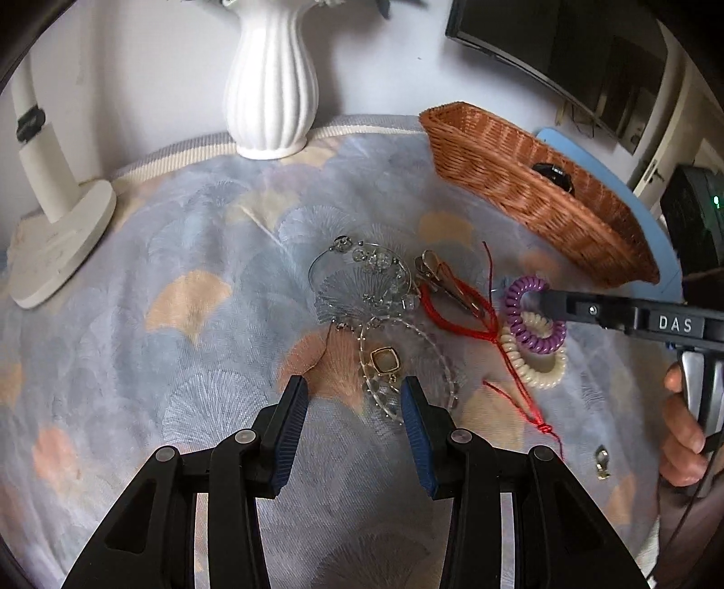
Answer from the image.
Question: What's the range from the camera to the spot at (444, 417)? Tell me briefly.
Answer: About 8.9 centimetres from the camera.

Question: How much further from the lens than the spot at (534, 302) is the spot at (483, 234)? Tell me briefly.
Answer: Roughly 3.4 centimetres farther from the camera.

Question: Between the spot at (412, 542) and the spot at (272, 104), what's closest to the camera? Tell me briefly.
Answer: The spot at (412, 542), it seems.

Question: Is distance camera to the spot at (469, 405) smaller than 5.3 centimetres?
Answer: No.

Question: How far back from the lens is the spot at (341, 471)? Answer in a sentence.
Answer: The spot at (341, 471) sits about 10.9 centimetres away.

